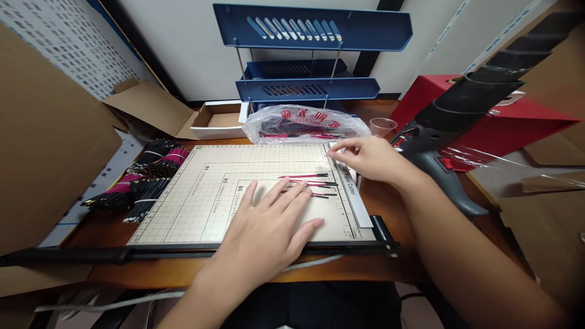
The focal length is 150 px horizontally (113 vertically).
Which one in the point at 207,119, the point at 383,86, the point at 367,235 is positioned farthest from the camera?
the point at 383,86

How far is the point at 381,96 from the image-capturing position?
638 mm

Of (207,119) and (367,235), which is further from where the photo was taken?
(207,119)

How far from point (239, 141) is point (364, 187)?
35.4 cm

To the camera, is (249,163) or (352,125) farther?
(352,125)

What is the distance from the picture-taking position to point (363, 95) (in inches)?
14.04

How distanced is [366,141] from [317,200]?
0.450ft

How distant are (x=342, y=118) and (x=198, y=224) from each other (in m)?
0.398

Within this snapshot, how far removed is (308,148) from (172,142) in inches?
13.42

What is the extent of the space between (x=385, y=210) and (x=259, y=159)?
0.265 meters

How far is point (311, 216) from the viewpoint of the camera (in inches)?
8.31

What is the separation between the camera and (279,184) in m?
0.223

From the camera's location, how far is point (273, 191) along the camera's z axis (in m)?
0.210

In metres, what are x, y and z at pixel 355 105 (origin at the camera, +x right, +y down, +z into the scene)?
(0.298, -0.340, 0.629)

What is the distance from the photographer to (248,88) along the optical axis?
13.09 inches

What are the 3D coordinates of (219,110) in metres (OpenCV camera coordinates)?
(-0.255, -0.274, 0.547)

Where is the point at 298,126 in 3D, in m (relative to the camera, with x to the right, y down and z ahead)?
(0.037, -0.157, 0.447)

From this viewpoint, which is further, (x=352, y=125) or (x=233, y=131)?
(x=233, y=131)

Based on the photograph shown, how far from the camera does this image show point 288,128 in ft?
1.456

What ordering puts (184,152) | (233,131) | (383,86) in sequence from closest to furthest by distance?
(184,152) < (233,131) < (383,86)

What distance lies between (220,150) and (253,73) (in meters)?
0.403

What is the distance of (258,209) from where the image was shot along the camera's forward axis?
0.597ft

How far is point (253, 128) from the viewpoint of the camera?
35.2cm
